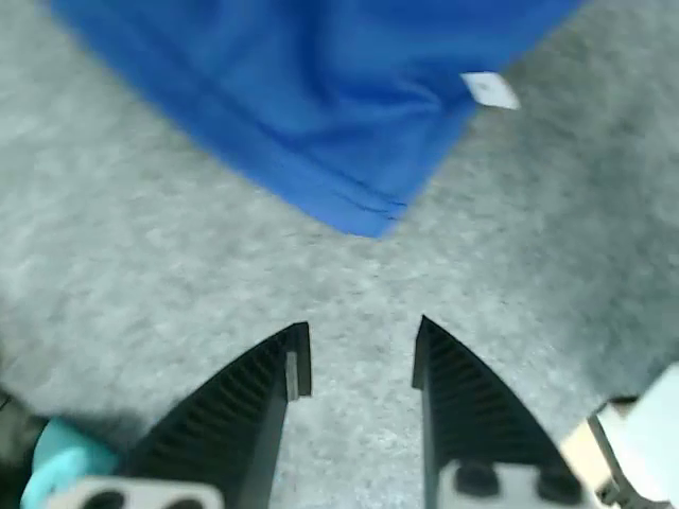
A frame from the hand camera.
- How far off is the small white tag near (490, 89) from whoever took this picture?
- 6.1 inches.
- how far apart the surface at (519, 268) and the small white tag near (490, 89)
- 3.0 inches.
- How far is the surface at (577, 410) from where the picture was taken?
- 8.6 inches.
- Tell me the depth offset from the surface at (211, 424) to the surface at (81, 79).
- 2.7 inches.
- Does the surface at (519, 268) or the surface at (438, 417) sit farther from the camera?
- The surface at (519, 268).
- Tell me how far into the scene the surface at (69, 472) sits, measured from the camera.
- 7.8 inches.
